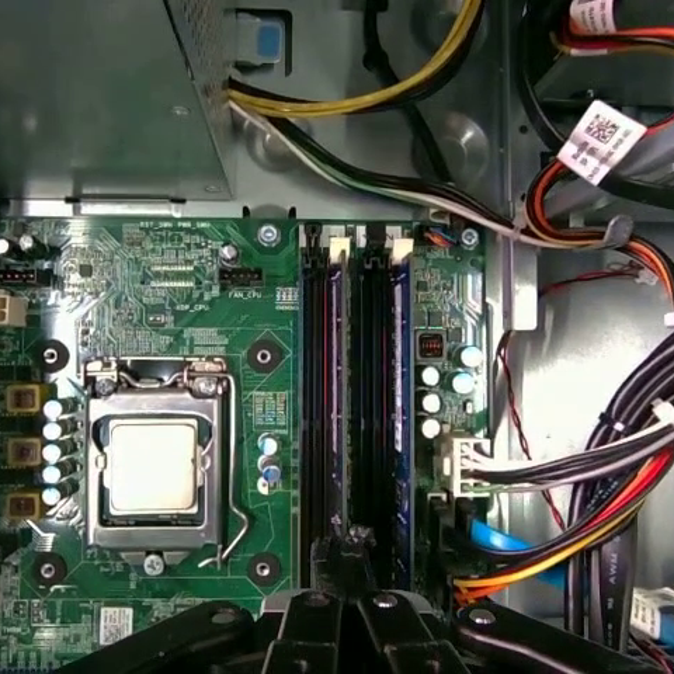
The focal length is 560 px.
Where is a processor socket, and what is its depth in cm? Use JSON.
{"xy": [150, 468], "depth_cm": 19.1}
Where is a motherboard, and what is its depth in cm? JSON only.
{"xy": [160, 288], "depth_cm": 19.8}
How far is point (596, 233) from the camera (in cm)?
18.0
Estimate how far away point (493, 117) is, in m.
0.214
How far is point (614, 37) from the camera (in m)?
0.142
